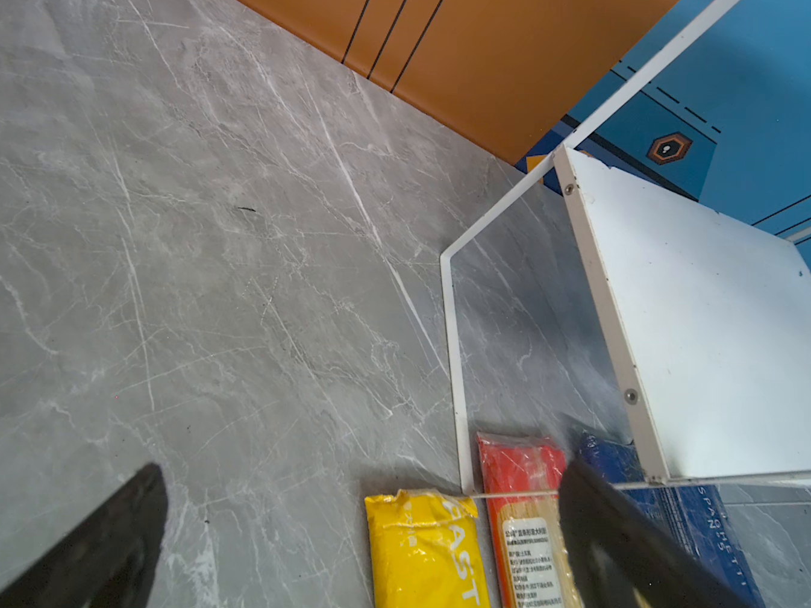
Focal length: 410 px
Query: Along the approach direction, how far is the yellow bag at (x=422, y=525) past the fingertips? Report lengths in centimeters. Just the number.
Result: 10.1
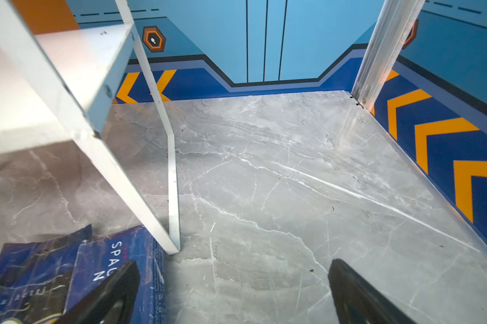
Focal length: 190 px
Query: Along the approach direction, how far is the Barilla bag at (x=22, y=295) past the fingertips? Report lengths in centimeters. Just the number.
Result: 3.3
